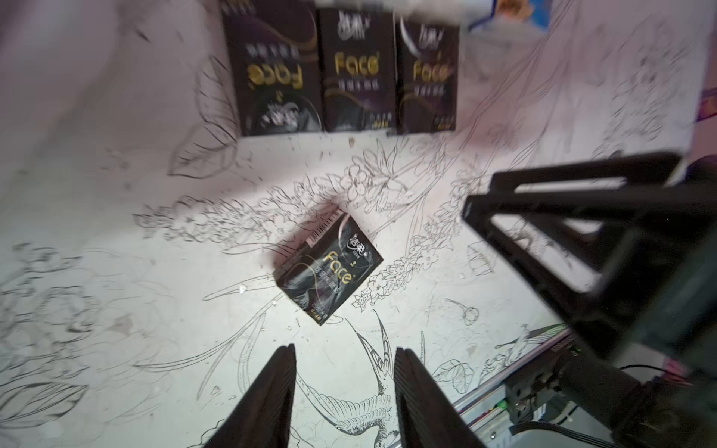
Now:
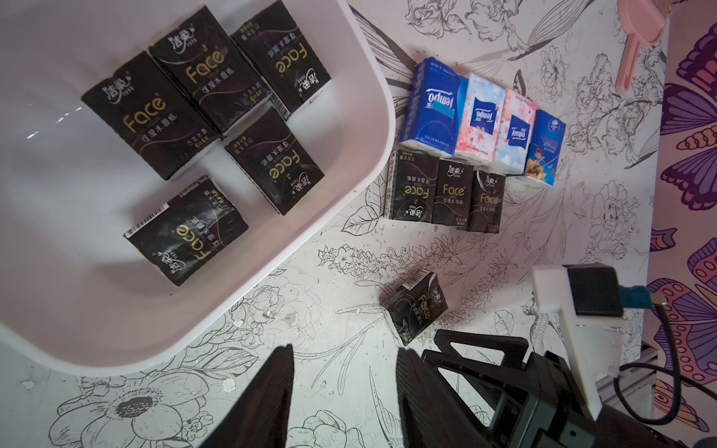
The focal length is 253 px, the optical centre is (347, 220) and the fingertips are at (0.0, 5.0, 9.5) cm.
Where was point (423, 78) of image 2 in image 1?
out of view
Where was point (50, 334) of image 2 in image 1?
out of view
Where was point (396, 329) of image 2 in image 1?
[300, 306]
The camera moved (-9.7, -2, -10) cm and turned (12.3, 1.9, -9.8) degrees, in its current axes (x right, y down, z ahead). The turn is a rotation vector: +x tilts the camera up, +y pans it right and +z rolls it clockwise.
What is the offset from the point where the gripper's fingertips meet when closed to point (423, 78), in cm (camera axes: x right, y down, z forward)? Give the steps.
In image 1: out of view, so can't triangulate
Depth by eye ≈ 23.0 cm
Right of the camera ≈ 7.0 cm
Down from the camera ≈ -12.1 cm
From the fingertips = (right, down, depth) − fingertips = (7.0, -12.1, 23.0) − (0.0, 5.0, 9.5) = (7.0, -17.1, 13.5) cm
Between the fingers? no
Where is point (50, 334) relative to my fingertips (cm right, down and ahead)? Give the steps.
In image 1: out of view, so can't triangulate
Depth by eye ≈ 13.0 cm
Right of the camera ≈ -15.3 cm
Down from the camera ≈ 5.6 cm
From the fingertips = (right, down, depth) − fingertips = (-15.3, 5.6, 13.0) − (0.0, 5.0, 9.5) = (-15.3, 0.6, 3.5) cm
Between the fingers? no
